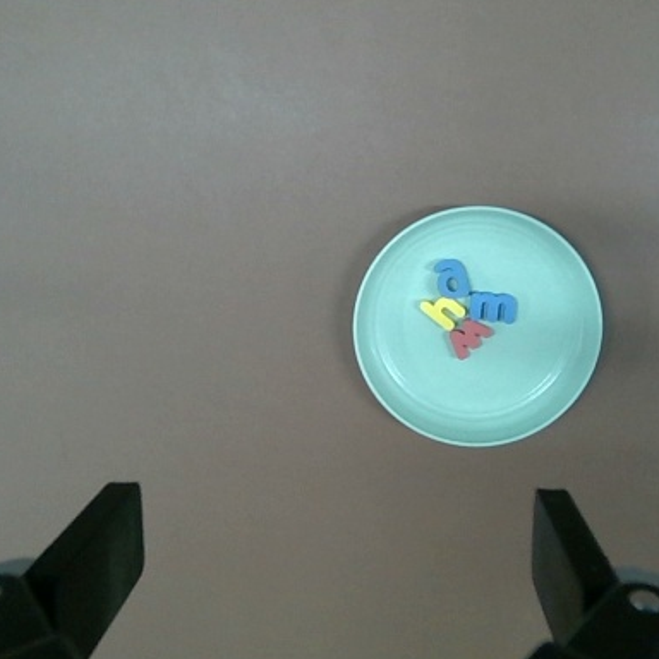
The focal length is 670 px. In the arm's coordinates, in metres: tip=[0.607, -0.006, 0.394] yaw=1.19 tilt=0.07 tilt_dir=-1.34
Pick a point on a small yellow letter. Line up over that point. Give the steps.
Small yellow letter: pixel (436, 313)
Spot straight below the gripper: (397, 282)
Error right in the image: about 0.033 m
Error up in the image: about -0.026 m
Image right, in the arm's axes = (cos(yaw), sin(yaw)) = (cos(1.19), sin(1.19)) = (0.372, 0.928)
Image up, in the arm's axes = (-sin(yaw), cos(yaw)) = (-0.928, 0.372)
Move = error right * image right + error up * image up = 0.033 * (0.372, 0.928) + (-0.026) * (-0.928, 0.372) = (0.036, 0.021) m
New position = tip + move = (0.607, -0.006) + (0.036, 0.021) = (0.643, 0.015) m
Distance to move = sqrt(0.036^2 + 0.021^2) = 0.042 m
Already lined up (within 0.02 m)? 0.042 >= 0.02, so no
